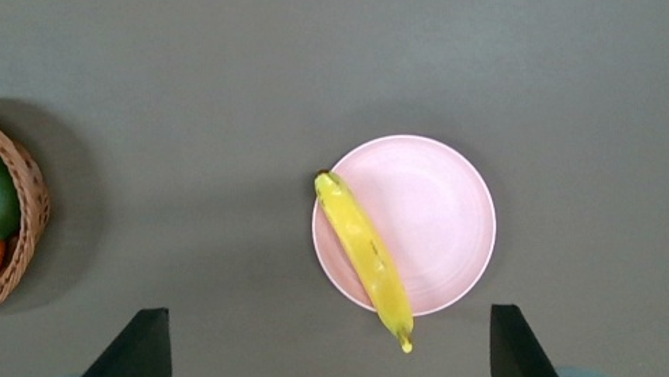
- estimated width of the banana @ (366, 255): 1.6 inches.
